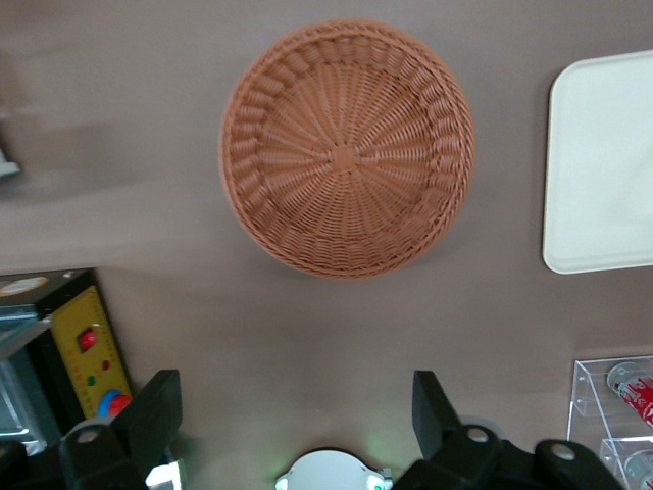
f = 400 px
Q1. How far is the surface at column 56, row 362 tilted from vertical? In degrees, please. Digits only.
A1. 0

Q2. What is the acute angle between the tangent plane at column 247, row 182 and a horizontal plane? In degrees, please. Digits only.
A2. 61

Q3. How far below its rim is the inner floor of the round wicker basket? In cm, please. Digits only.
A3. 5.1

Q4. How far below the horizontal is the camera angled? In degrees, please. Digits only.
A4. 71

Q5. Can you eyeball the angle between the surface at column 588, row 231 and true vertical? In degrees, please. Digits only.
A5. 89

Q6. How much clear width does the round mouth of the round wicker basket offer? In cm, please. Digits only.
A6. 27.4

